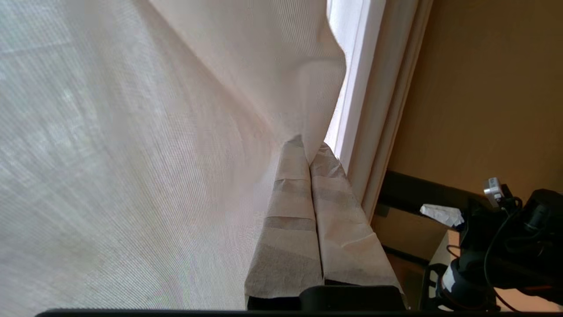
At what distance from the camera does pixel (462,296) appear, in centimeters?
58.7 centimeters, roughly.
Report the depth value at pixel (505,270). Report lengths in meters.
About 0.524 meters from the camera.
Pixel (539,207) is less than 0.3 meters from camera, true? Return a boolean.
False
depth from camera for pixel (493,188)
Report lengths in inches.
It's about 19.3 inches away.
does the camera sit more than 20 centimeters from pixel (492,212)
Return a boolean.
True
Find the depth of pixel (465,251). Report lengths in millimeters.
Maybe 547 millimeters.
